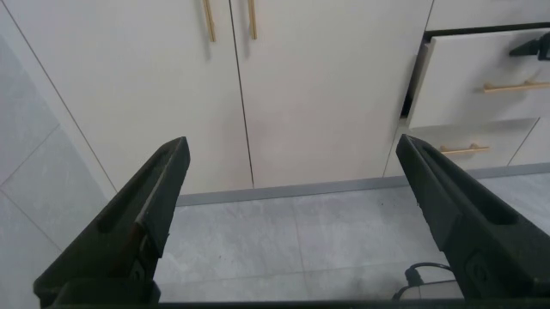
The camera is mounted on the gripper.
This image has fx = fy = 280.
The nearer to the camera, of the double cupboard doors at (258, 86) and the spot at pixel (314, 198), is the double cupboard doors at (258, 86).
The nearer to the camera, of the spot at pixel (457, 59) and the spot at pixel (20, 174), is the spot at pixel (20, 174).
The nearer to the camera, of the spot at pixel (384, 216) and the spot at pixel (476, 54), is the spot at pixel (476, 54).
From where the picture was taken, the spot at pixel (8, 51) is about 53.4 centimeters away.
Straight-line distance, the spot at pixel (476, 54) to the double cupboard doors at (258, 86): 52.2 centimeters.
